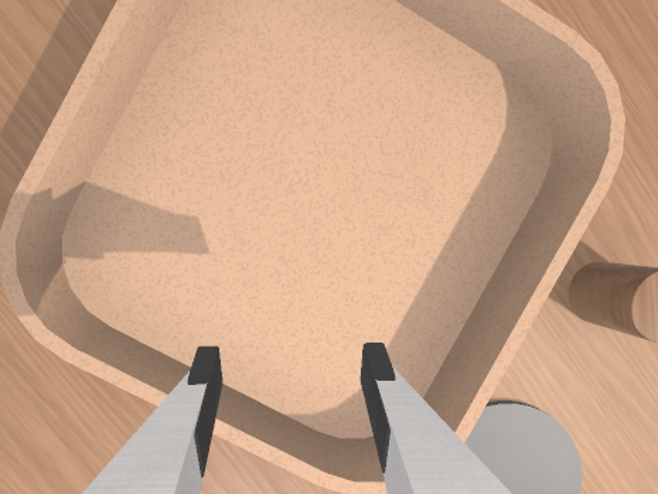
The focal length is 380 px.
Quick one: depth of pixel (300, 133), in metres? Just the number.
0.213
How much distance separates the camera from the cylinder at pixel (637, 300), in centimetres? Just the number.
20.7
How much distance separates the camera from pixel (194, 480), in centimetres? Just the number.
9.5
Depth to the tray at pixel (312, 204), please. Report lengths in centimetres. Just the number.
21.6
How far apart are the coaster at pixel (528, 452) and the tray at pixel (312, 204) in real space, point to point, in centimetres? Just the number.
20.0
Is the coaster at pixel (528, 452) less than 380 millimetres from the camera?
yes
